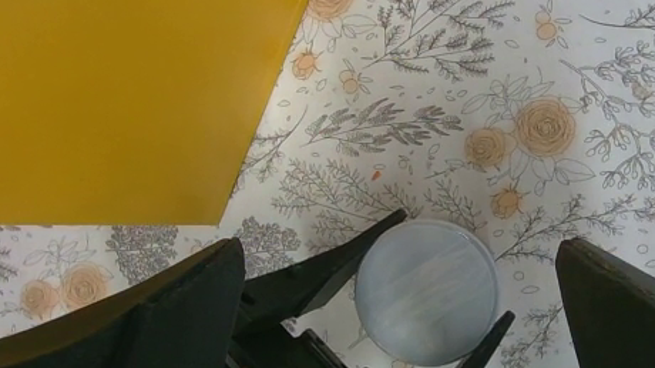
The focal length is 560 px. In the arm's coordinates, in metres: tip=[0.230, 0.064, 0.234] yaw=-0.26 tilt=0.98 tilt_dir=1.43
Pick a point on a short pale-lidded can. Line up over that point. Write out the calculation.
Short pale-lidded can: pixel (427, 294)
Spot straight below the gripper: (455, 240)
Error right in the picture ≈ -0.014 m
Error up in the picture ≈ -0.028 m
Picture right, in the arm's axes = (cos(yaw), sin(yaw)) = (cos(-0.26), sin(-0.26)) = (0.966, -0.257)
Picture up, in the arm's axes = (-sin(yaw), cos(yaw)) = (0.257, 0.966)
Move = error right * picture right + error up * picture up = -0.014 * (0.966, -0.257) + (-0.028) * (0.257, 0.966) = (-0.021, -0.023) m
Target = tip + move = (0.230, 0.064) + (-0.021, -0.023) = (0.209, 0.041) m
Distance to move = sqrt((-0.021)^2 + (-0.023)^2) = 0.031 m
Lined up before the move (within 0.02 m)? 0.031 >= 0.02, so no
